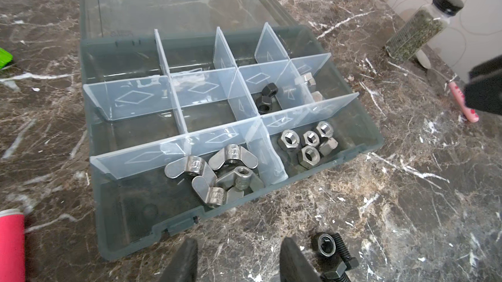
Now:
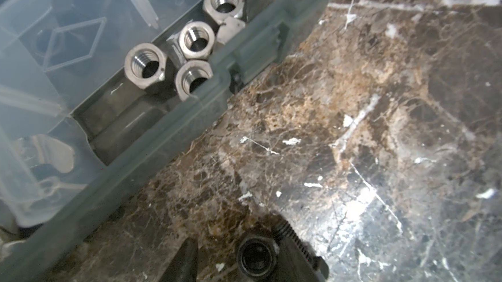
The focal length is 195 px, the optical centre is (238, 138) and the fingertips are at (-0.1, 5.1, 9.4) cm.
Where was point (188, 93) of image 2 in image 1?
[307, 159]
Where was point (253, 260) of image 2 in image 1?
[324, 247]
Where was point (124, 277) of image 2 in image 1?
[251, 235]
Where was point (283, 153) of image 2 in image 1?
[337, 202]
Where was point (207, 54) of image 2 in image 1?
[315, 145]
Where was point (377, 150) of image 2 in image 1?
[377, 219]
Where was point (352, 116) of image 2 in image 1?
[367, 199]
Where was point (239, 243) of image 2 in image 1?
[318, 235]
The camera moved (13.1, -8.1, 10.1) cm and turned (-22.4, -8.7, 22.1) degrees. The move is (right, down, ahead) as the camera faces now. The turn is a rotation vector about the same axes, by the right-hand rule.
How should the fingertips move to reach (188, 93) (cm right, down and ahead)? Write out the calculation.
Same point in image 1: (307, 159)
Lens distortion: small
Corrected for the turn = (307, 159) rotated by (22.4, 8.7, -22.1) degrees = (335, 43)
Disparity in x = 335 - 188 = 147 px
Pixels from centre = 335 - 238 = 97 px
Depth = (focal length · move right - pixels from centre · move ahead) / disparity = (195 · 13.1 - 97 · 10.1) / 147 = (2554.5 - 979.7) / 147 = 1574.8 / 147 = 10.7 cm
Right of the camera ≈ -2.8 cm
Down from the camera ≈ -2.3 cm
From the fingertips = (right, down, depth) - fingertips = (-2.8, -2.3, 10.7) - (-0.1, 5.1, 9.4) = (-2.7, -7.4, 1.3) cm
Between the fingers? no
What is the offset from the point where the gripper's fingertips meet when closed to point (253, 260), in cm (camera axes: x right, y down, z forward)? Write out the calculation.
Same point in image 1: (324, 247)
Lens distortion: small
Corrected for the turn = (324, 247) rotated by (22.4, 8.7, -22.1) degrees = (372, 124)
Disparity in y = 124 - 260 = -136 px
Pixels from centre = 124 - 138 = -14 px
Depth = (focal length · move down - pixels from centre · move ahead) / disparity = (195 · (-8.1) - (-14) · 10.1) / (-136) = (-1579.5 - (-141.4)) / (-136) = -1438.1 / (-136) = 10.6 cm
Right of the camera ≈ 0.8 cm
Down from the camera ≈ 6.3 cm
From the fingertips = (right, down, depth) - fingertips = (0.8, 6.3, 10.6) - (-0.1, 5.1, 9.4) = (0.9, 1.2, 1.2) cm
Between the fingers? maybe
